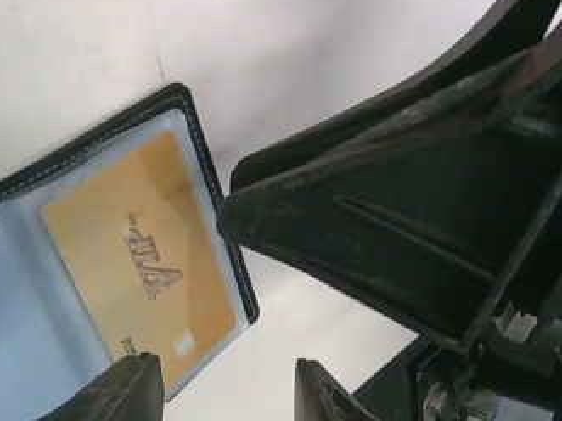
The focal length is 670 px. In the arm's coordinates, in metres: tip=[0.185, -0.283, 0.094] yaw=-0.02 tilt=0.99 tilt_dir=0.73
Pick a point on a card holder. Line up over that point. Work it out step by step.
Card holder: pixel (92, 260)
Where the gripper would land: (41, 298)
Error right in the picture ≈ 0.018 m
Error up in the picture ≈ 0.008 m
Picture right, in the arm's axes = (cos(yaw), sin(yaw)) = (cos(-0.02), sin(-0.02)) = (1.000, -0.020)
Picture up, in the arm's axes = (-sin(yaw), cos(yaw)) = (0.020, 1.000)
Move = error right × picture right + error up × picture up = 0.018 × (1.000, -0.020) + 0.008 × (0.020, 1.000) = (0.018, 0.008) m
New position = tip + move = (0.185, -0.283) + (0.018, 0.008) = (0.203, -0.275) m
Distance to move = √(0.018² + 0.008²) = 0.01970 m
Lined up before the move (within 0.02 m)? 0.01970 < 0.02, so yes
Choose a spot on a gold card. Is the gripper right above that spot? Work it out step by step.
Gold card: pixel (129, 231)
Where the gripper would land: (41, 298)
Error right in the picture ≈ 0.033 m
Error up in the picture ≈ 0.016 m
Picture right, in the arm's axes = (cos(yaw), sin(yaw)) = (cos(-0.02), sin(-0.02)) = (1.000, -0.020)
Picture up, in the arm's axes = (-sin(yaw), cos(yaw)) = (0.020, 1.000)
Move = error right × picture right + error up × picture up = 0.033 × (1.000, -0.020) + 0.016 × (0.020, 1.000) = (0.033, 0.015) m
New position = tip + move = (0.185, -0.283) + (0.033, 0.015) = (0.218, -0.268) m
Distance to move = √(0.033² + 0.015²) = 0.036 m
Lined up (within 0.02 m)? 0.036 ≥ 0.02, so no
